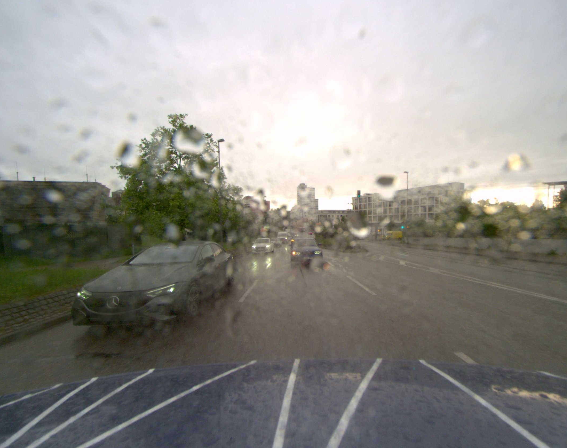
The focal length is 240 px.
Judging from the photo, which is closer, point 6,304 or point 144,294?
point 144,294

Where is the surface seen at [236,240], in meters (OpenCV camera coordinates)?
(-5.94, 2.18, 31.75)

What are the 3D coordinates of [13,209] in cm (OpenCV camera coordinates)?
(-2318, -114, 2253)

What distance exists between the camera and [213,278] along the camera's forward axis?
19.7ft

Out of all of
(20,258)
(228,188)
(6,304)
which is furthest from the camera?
(228,188)

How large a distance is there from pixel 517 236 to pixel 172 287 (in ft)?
71.1

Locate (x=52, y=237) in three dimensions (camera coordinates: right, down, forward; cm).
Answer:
(-1992, 126, 2231)

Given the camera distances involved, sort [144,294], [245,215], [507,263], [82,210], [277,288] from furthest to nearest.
[245,215] > [82,210] > [507,263] > [277,288] > [144,294]

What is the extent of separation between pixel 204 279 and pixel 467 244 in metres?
23.5

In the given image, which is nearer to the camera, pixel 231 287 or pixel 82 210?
pixel 231 287

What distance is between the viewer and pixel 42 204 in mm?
22779

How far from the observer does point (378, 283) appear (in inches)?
310

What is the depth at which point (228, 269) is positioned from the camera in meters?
7.54

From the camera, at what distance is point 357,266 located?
1204 centimetres

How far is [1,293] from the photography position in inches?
216

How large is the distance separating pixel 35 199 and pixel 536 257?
125 feet

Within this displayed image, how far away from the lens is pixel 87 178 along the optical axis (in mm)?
24070

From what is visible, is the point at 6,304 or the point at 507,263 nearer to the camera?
the point at 6,304

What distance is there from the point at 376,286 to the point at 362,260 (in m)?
7.52

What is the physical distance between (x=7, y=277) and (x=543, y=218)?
26.2 metres

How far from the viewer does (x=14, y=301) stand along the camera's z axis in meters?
5.14

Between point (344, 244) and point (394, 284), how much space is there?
13742mm

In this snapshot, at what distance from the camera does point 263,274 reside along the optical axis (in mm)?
10565
